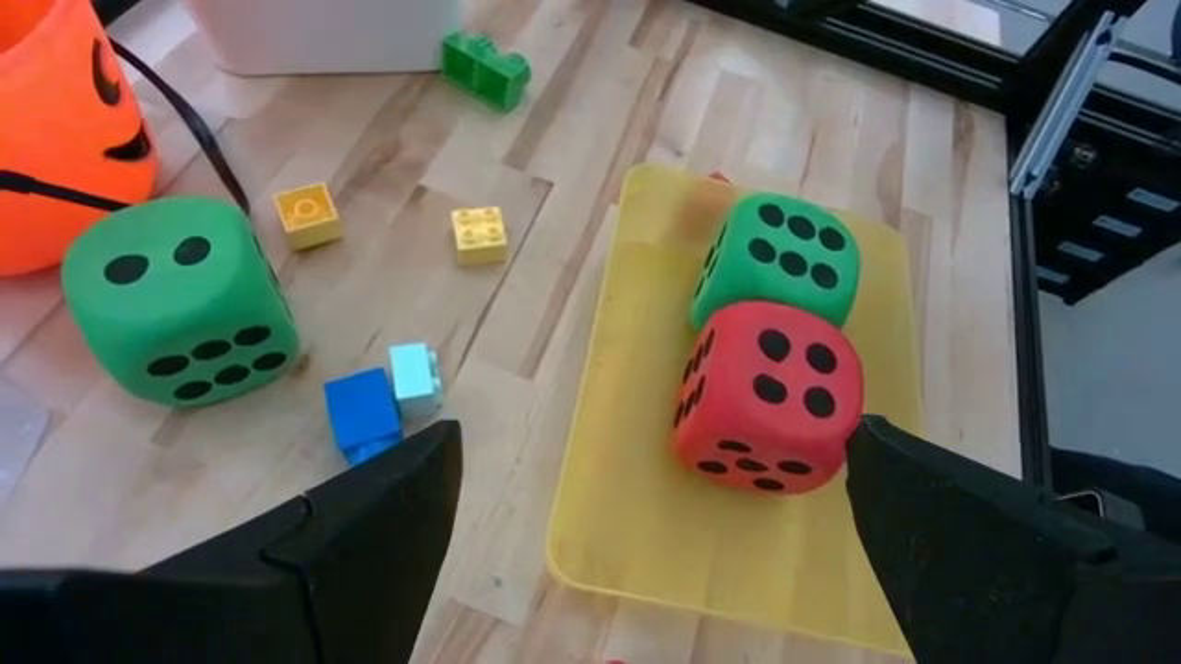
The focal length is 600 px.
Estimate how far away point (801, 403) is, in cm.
29.2
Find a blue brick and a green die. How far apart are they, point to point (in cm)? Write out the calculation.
Blue brick: at (358, 395), depth ≈ 31.2 cm
Green die: at (170, 284), depth ≈ 27.2 cm
Offset in the image plane ≈ 9.0 cm
Depth offset = 31.2 − 27.2 = 4.0 cm
Total distance = √(offset in the image plane² + depth offset²) = √(9.0² + 4.0²) = 9.8 cm
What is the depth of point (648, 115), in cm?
49.6
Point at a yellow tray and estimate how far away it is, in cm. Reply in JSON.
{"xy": [670, 541], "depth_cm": 33.3}
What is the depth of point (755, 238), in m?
0.34
